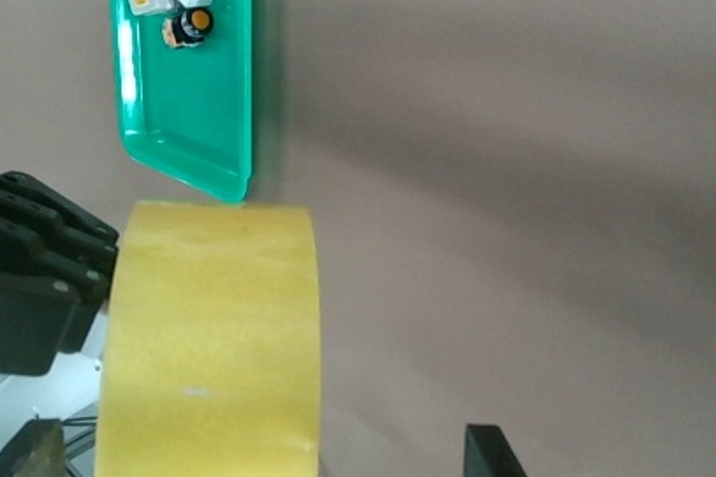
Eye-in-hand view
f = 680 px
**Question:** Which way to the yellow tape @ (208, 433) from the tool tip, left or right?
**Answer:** left

